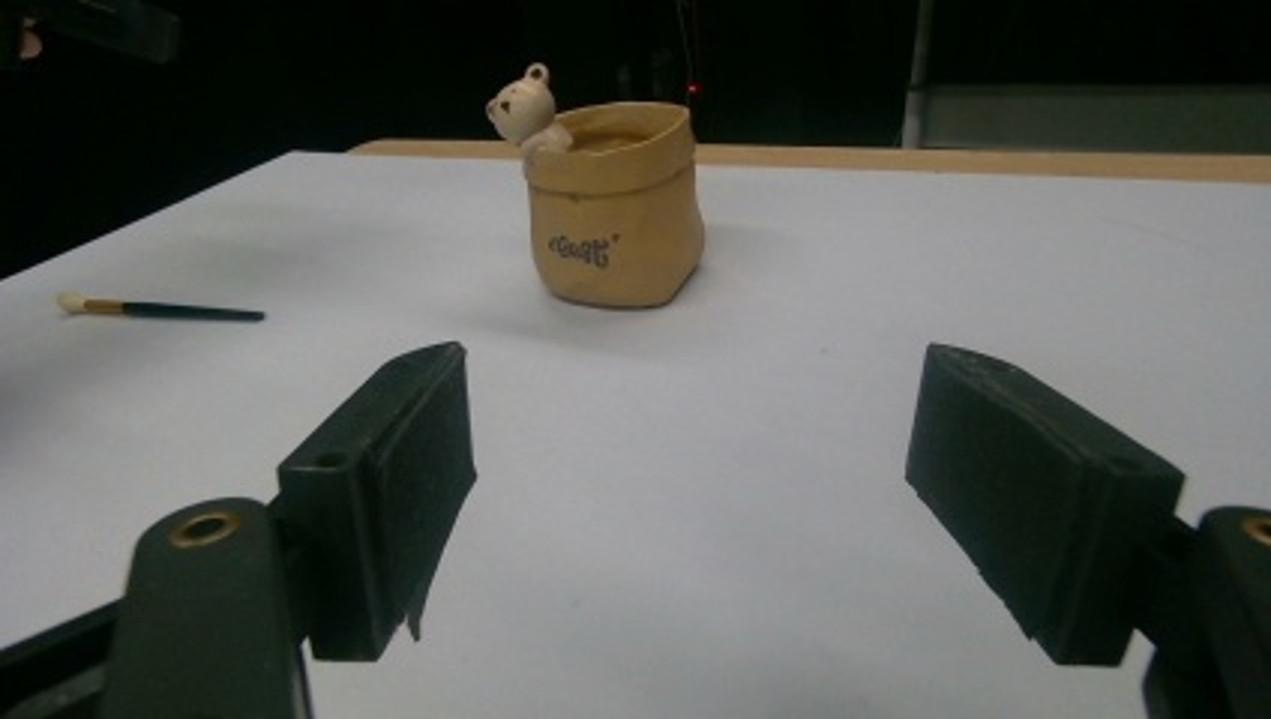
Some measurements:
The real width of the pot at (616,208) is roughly 7.4 centimetres.
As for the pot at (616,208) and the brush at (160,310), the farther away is the brush.
